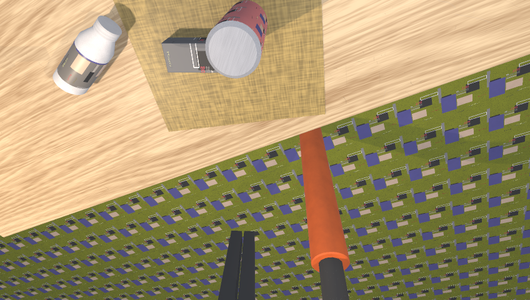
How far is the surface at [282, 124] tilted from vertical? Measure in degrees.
90°
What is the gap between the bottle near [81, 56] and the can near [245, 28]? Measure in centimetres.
13.9 cm
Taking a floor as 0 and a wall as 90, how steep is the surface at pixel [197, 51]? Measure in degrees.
0°
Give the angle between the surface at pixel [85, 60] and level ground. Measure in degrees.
14°
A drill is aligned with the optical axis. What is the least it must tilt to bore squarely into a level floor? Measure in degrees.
36°
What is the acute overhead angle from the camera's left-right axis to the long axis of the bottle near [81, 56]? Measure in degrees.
42°
